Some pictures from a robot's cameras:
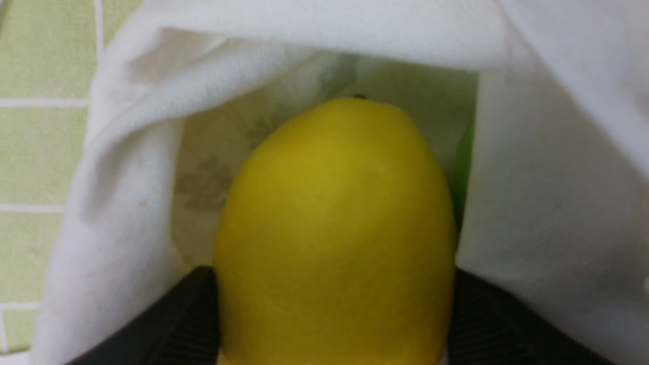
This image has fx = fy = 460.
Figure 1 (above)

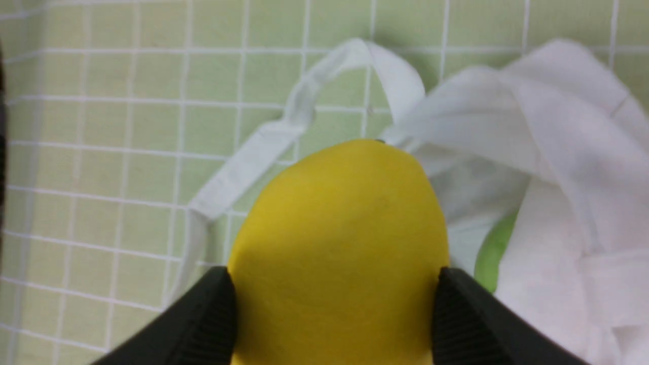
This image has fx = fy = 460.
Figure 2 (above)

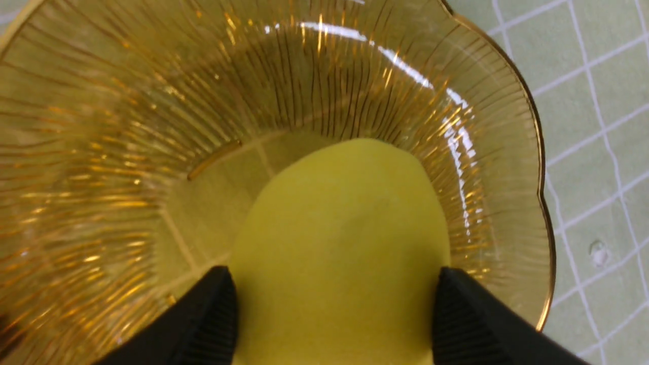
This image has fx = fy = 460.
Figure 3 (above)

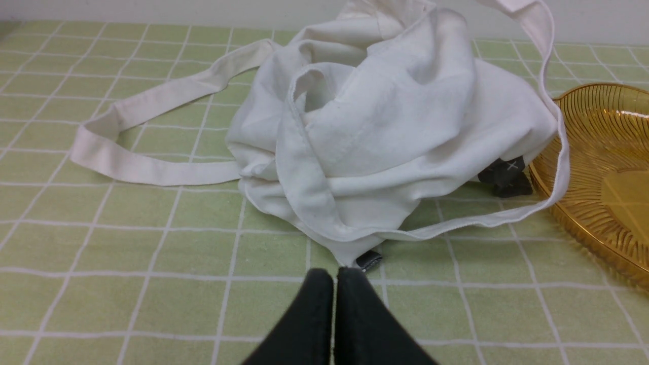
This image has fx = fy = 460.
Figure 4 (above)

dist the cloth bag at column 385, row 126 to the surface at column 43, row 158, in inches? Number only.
10.9

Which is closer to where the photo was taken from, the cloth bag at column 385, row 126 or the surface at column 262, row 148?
cloth bag at column 385, row 126

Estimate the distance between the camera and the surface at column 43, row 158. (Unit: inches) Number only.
14.2

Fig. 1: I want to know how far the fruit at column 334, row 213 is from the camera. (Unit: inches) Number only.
3.8

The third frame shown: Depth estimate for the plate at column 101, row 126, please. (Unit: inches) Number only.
6.9

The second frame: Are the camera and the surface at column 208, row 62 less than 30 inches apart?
Yes.

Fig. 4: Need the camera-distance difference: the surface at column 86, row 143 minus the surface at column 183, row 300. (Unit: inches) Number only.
2.7

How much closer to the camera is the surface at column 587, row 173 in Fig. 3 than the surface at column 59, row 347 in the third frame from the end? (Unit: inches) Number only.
4.6

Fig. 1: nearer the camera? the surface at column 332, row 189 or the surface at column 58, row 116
surface at column 332, row 189

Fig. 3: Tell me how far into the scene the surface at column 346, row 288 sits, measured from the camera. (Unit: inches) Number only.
4.1

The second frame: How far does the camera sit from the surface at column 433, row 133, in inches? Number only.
10.1

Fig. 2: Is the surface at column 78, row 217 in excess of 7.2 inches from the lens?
Yes.

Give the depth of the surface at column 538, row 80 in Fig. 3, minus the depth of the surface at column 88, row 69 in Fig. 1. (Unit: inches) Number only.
3.4

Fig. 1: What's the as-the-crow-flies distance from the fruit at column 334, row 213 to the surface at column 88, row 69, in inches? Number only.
4.9

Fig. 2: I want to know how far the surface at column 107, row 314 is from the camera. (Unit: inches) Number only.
14.8

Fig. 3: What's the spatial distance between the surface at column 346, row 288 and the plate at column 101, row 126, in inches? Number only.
4.9

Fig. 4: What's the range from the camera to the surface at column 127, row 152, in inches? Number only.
14.1

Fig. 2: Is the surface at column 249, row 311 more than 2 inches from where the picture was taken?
Yes.

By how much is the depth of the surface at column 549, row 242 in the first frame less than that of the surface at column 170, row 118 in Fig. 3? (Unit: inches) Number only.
3.3

